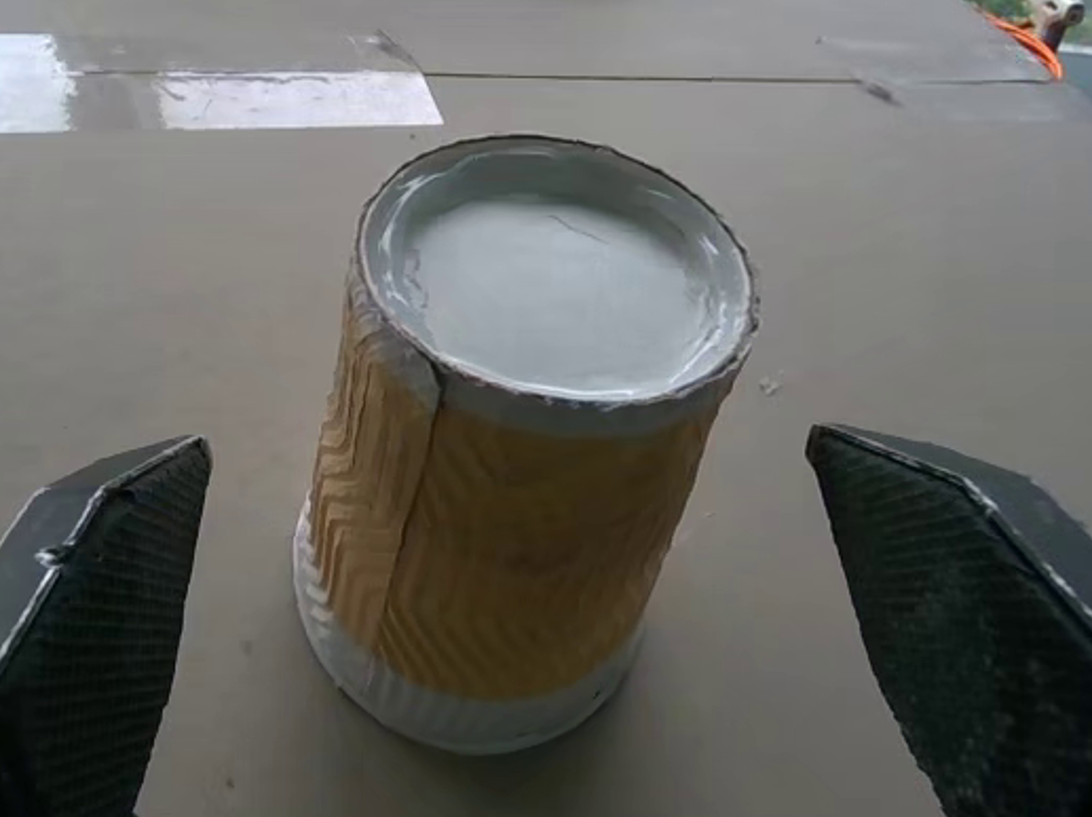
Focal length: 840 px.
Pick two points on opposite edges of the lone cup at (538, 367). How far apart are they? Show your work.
Physical size: about 10.2 cm
Edges: (461, 753), (584, 143)
Apparent size = sqrt((584 - 461)^2 + (753 - 143)^2) = 622 px
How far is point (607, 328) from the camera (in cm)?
10.4
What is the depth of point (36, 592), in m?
0.064
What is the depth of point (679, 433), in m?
0.100
